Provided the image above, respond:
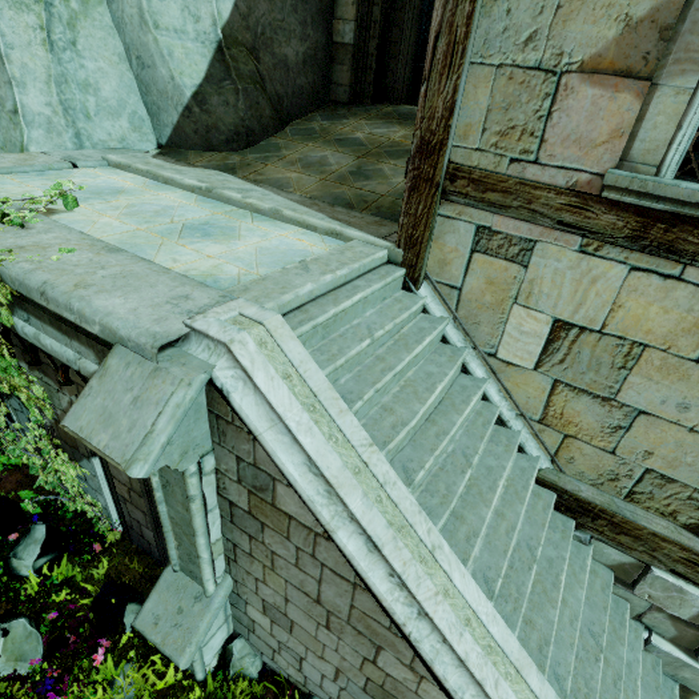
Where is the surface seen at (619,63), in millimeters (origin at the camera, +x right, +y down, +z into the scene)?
(1920, -2016, 3075)

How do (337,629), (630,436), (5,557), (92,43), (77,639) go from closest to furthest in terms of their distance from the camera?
(337,629) < (630,436) < (77,639) < (5,557) < (92,43)

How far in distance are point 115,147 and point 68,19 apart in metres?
1.59

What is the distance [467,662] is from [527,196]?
11.8 ft

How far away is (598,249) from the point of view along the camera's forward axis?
140 inches

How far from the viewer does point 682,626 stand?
4.15 meters

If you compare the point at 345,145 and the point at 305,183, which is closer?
the point at 305,183

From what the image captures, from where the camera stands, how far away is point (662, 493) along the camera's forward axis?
4019 mm

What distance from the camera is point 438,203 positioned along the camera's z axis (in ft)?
13.5

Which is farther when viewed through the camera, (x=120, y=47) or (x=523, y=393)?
(x=120, y=47)

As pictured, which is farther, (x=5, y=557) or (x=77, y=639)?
(x=5, y=557)

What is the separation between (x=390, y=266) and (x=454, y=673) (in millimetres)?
3534

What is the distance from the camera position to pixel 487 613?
290cm

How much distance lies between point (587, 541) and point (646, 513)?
65cm

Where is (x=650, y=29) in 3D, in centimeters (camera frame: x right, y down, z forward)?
(203, -214, 293)

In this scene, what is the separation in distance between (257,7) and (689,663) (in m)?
10.3

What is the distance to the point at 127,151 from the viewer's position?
719 cm

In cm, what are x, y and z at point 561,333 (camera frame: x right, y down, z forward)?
(202, -14, 399)

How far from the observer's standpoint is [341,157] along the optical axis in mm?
6861

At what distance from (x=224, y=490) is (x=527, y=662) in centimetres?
257

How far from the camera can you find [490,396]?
4.55 metres

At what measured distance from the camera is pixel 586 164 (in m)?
3.40

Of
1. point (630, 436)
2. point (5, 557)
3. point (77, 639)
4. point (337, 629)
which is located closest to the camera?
point (337, 629)
